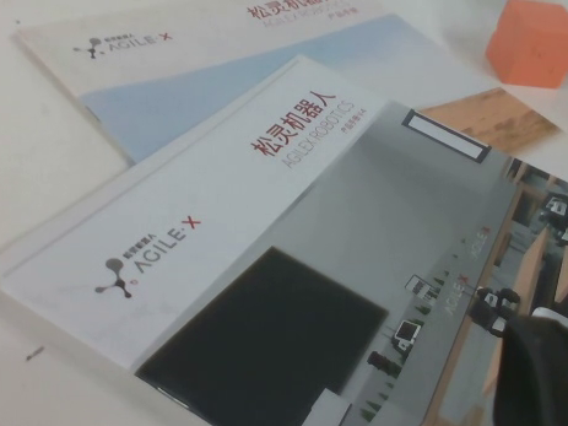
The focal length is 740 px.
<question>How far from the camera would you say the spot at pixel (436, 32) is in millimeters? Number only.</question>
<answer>412</answer>
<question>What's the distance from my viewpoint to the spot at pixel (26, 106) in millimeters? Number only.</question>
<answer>297</answer>
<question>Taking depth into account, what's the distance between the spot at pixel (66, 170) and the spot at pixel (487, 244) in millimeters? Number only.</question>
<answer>156</answer>
